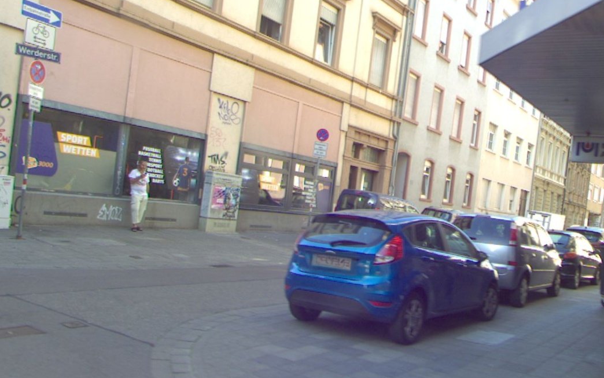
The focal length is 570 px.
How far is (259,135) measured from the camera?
1828 centimetres

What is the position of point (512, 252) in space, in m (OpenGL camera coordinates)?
(3.68, -1.07, -9.59)

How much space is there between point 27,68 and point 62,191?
3748 mm

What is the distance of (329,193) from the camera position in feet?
70.3

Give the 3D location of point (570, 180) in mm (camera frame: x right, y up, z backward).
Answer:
(24786, 835, -49935)

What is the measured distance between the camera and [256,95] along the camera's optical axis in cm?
1804

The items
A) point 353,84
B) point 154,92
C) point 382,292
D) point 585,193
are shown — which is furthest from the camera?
point 585,193

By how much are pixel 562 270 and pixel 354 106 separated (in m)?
11.6

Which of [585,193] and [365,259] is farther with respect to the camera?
[585,193]

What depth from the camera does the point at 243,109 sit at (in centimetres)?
1774

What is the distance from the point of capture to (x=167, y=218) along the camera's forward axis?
15854 millimetres

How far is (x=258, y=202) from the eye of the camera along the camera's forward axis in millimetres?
18574

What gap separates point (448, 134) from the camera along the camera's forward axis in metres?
28.9

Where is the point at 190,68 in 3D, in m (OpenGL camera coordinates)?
(-2.94, 3.10, -16.05)

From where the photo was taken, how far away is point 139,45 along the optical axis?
14.8 metres

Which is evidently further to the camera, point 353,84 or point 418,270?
point 353,84

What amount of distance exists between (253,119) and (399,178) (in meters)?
10.4

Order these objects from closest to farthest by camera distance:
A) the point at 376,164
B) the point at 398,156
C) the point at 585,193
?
the point at 376,164, the point at 398,156, the point at 585,193

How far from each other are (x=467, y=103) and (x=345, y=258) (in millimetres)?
25954

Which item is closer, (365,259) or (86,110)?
(365,259)

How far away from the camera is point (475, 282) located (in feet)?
25.1

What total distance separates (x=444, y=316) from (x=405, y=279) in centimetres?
118

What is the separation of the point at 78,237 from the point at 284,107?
27.5ft
